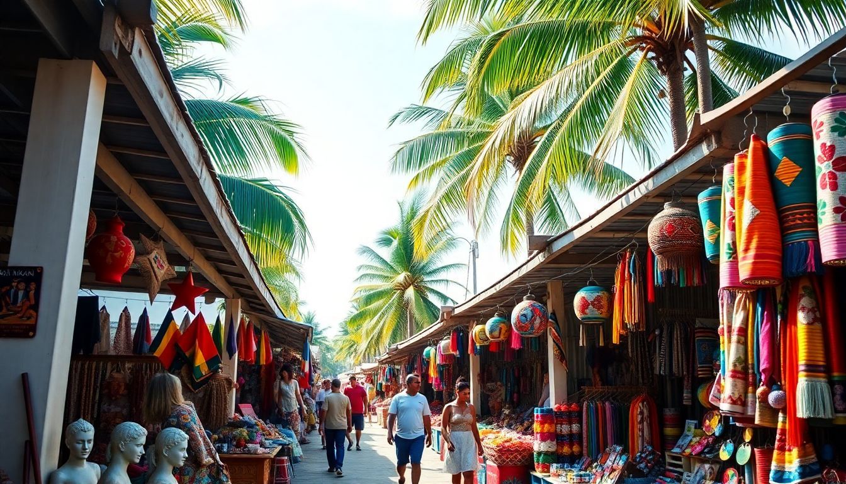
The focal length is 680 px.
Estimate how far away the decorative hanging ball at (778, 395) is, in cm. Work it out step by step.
Opposite edges: (778, 383), (778, 409)
Actual size ≈ 14.8 cm
Apparent size = 409 - 383 = 26 px
Distance = focal length × actual size / apparent size = 680 × 14.8 / 26 = 387.1 cm
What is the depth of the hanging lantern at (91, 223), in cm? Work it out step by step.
Opposite edges: (91, 210), (87, 241)
Actual size ≈ 27.2 cm
Apparent size = √((91 - 87)² + (241 - 210)²) = 31 px
Distance = focal length × actual size / apparent size = 680 × 27.2 / 31 = 596.6 cm
